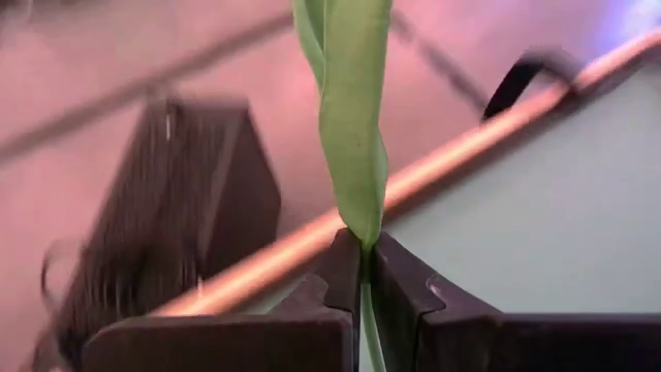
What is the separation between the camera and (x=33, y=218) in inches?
50.39

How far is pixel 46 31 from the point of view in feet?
5.56

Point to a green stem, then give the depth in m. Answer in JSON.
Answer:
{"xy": [355, 155], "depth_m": 0.090}

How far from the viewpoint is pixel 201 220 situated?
25.11 inches

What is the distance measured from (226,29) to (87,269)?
144.2 centimetres

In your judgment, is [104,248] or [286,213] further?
[286,213]

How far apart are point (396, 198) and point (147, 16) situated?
195.8 cm

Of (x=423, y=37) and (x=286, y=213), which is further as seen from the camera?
(x=423, y=37)

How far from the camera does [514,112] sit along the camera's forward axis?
401 millimetres

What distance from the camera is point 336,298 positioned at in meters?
0.06

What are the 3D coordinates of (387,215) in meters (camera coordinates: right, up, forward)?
(0.055, -0.027, 0.344)

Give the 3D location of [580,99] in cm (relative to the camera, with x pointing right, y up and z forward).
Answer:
(29.5, 10.7, 39.5)

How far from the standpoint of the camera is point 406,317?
0.213ft

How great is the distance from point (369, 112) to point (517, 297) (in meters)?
0.31

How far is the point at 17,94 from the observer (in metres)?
1.53

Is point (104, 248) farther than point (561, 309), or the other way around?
point (104, 248)

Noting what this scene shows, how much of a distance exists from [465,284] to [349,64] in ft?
0.98

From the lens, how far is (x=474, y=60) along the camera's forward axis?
1.50 meters
